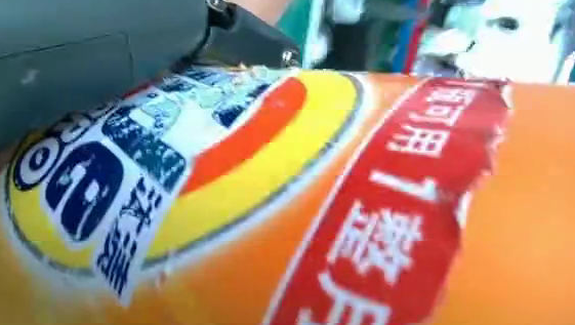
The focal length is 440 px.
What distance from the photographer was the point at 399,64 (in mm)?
2138

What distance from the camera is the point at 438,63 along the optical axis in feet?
7.81

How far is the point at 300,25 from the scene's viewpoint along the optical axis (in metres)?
0.80

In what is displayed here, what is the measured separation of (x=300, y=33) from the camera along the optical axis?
804mm
